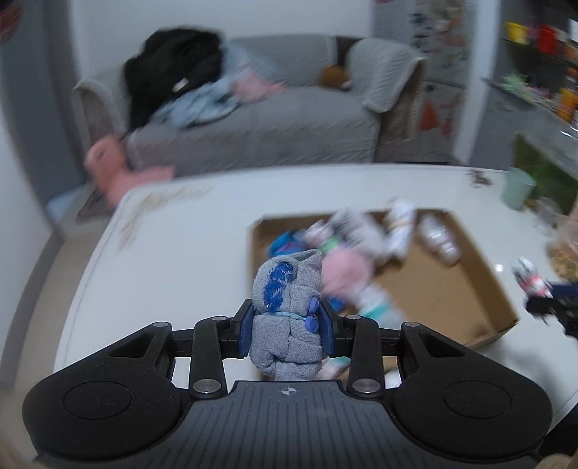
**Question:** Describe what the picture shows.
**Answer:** A black gripper holds a rolled grey-and-blue bundle of fabric in front of an open box of similar rolled items on a white table, with a grey sofa in the background.

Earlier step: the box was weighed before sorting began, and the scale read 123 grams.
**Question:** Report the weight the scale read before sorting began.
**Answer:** 123 grams

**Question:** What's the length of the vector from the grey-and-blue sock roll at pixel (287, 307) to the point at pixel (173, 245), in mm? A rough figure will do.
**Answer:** approximately 348mm

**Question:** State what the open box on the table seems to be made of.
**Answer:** Brown cardboard

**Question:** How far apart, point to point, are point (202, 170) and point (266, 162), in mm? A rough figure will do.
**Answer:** approximately 295mm

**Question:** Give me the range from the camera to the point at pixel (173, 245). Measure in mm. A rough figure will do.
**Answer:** approximately 423mm

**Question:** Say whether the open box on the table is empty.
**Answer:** No, the box has several items in it.

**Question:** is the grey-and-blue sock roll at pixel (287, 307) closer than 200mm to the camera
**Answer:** yes

